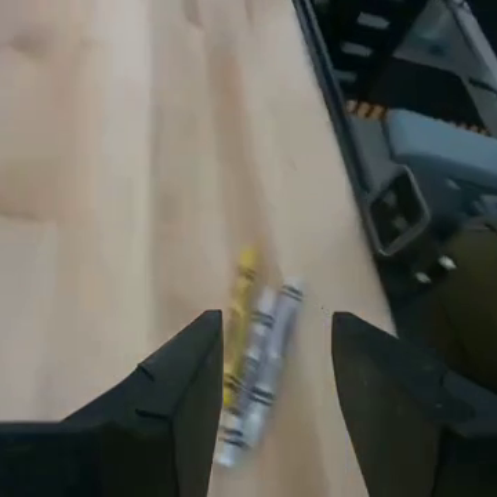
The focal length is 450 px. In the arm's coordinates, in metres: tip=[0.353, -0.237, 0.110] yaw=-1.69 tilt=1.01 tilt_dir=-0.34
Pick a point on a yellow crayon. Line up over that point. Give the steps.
Yellow crayon: pixel (249, 261)
Spot straight below the gripper: (180, 436)
Error right in the picture ≈ 0.031 m
Error up in the picture ≈ 0.095 m
Picture right, in the arm's axes = (cos(yaw), sin(yaw)) = (cos(-1.69), sin(-1.69)) = (-0.119, -0.993)
Picture up, in the arm's axes = (-sin(yaw), cos(yaw)) = (0.993, -0.119)
Move = error right * picture right + error up * picture up = 0.031 * (-0.119, -0.993) + 0.095 * (0.993, -0.119) = (0.091, -0.042) m
Target = tip + move = (0.353, -0.237) + (0.091, -0.042) = (0.444, -0.279) m
Length of the move = sqrt(0.091^2 + (-0.042)^2) = 0.100 m
Lined up before moving (within 0.02 m)? 0.100 >= 0.02, so no
